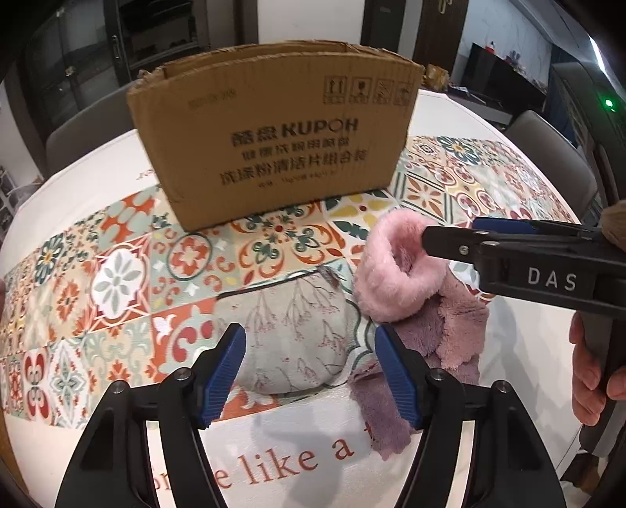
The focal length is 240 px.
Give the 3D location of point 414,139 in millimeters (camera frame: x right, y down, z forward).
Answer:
(179, -219, 346)

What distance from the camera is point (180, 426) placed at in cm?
4.9

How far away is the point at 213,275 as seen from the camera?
20.1cm

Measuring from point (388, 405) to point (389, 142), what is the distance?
228 mm

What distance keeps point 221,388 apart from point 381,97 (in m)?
0.22

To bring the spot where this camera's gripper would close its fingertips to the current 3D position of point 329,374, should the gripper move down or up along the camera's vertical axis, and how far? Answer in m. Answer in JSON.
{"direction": "down", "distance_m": 0.035}

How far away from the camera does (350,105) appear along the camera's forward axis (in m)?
0.16

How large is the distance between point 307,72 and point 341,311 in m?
0.17

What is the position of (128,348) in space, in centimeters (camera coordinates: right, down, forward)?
(-16.2, 7.3, 16.0)

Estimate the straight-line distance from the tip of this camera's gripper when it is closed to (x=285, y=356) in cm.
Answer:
3.8

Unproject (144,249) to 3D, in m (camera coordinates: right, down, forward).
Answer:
(-0.179, -0.018, 0.214)

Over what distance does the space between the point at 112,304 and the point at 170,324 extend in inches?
3.18

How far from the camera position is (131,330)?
168 mm

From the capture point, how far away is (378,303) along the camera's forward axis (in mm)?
159

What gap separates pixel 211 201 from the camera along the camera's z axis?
196mm

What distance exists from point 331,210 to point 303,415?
0.19m

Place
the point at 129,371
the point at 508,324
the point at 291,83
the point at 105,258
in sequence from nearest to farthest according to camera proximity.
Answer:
1. the point at 291,83
2. the point at 129,371
3. the point at 508,324
4. the point at 105,258

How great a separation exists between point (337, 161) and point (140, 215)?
240 mm

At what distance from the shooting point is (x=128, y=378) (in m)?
0.15

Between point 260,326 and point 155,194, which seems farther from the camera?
point 155,194

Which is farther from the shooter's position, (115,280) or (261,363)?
(115,280)

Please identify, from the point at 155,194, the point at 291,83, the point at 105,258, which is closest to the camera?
the point at 291,83

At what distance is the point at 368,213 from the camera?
0.24m

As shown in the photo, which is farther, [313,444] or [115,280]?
[115,280]

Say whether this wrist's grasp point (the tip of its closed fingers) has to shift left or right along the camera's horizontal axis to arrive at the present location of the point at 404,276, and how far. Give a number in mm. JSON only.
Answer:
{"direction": "right", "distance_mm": 59}

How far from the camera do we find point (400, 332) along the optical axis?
0.518 ft

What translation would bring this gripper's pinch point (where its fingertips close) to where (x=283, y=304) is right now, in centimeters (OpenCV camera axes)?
(-2.0, -0.5, 5.0)
